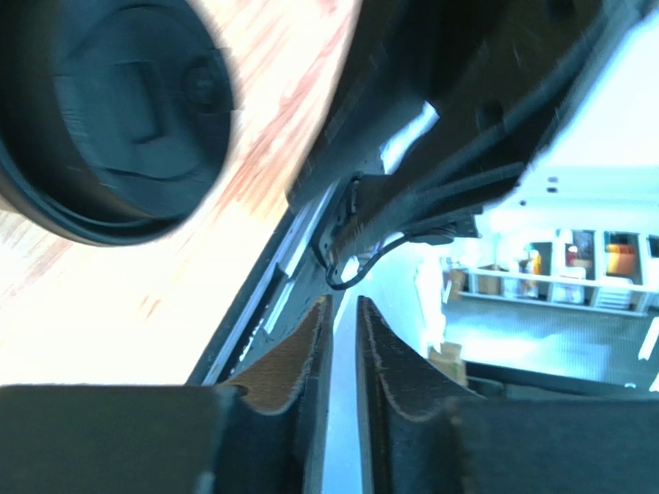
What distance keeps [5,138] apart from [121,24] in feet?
0.133

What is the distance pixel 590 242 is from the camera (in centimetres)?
390.0

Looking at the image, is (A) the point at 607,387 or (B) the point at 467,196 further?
(A) the point at 607,387

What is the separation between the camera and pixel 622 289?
12.212 ft

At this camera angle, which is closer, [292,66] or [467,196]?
[467,196]

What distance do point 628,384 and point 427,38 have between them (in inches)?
171.22

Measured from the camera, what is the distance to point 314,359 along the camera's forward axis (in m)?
0.092

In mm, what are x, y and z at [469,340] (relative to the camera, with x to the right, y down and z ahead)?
(1308, 875, 4104)

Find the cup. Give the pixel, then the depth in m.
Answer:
[87,114], 0.111 m

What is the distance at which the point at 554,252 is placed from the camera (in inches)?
156.24

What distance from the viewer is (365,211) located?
0.533ft

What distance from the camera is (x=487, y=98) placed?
127mm

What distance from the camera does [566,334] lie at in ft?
12.586

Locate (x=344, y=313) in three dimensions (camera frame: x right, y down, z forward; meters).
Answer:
(0.018, 0.078, 0.522)

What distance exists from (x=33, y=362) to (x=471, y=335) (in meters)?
4.242

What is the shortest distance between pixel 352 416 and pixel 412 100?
48.5 centimetres

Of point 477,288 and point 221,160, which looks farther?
point 477,288

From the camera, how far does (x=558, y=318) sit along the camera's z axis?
3.910 m
